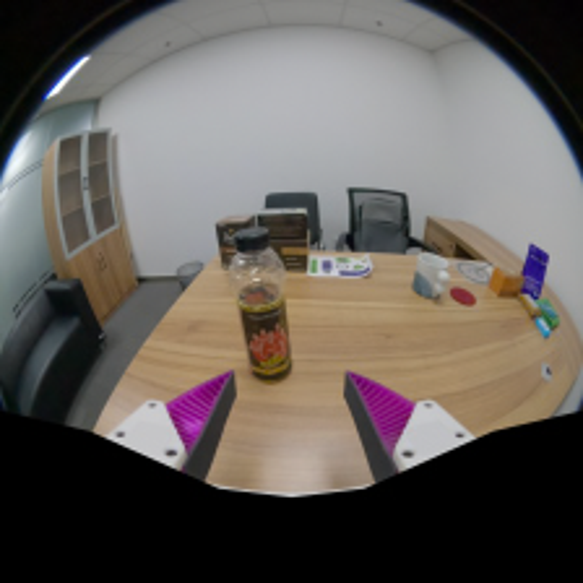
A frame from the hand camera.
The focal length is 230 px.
Which direction, right or left, gets the label at (264, 318) over to the red round coaster at (459, 295)?
right

Which way across the photo must the white cup at (433, 277) be dragged so that it reaches the box at (227, 227)? Answer right or left.
left

Toward the box at (227, 227), does the label at (264, 318) need to move up or down in the image?
up

With respect to the label at (264, 318), where is the white cup at (433, 277) in depth from the camera: farther or closer?
farther

Quick one: the label at (264, 318) wider than 4 cm?
yes

